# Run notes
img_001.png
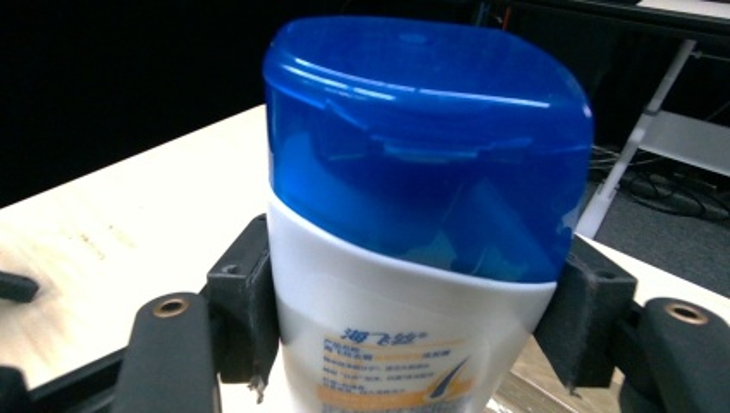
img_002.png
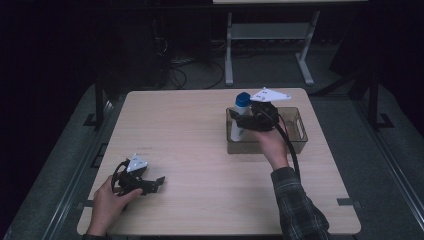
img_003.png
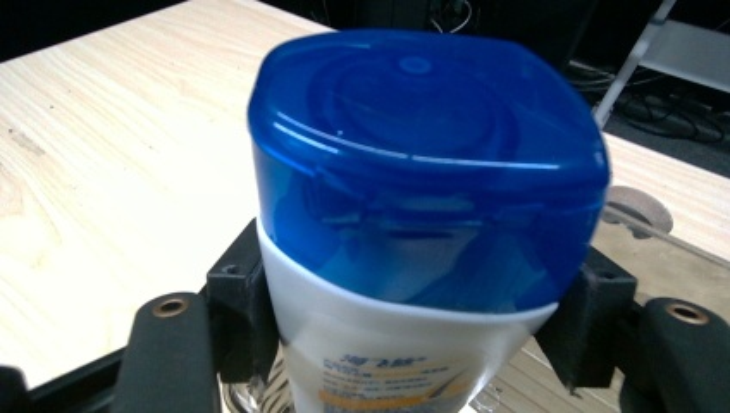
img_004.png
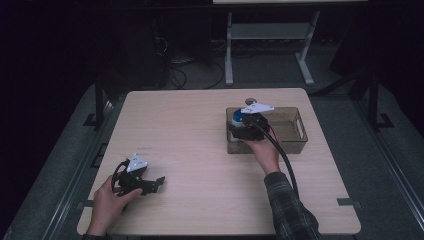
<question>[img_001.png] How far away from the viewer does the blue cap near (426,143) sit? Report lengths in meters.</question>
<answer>0.050</answer>
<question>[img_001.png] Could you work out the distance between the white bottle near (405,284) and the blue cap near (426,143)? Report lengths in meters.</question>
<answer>0.023</answer>
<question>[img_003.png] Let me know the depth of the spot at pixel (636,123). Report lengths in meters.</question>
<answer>1.265</answer>
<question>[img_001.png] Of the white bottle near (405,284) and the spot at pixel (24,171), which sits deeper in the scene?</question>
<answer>spot at pixel (24,171)</answer>
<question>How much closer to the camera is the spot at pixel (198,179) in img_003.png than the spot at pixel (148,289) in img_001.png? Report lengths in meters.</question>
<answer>0.057</answer>
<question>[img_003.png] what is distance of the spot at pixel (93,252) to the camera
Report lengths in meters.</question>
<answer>0.232</answer>
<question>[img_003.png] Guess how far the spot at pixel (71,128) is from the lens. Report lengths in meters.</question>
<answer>0.310</answer>
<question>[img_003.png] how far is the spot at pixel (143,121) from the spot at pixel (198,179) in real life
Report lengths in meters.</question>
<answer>0.095</answer>
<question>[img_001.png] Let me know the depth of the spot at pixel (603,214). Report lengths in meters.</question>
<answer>1.255</answer>
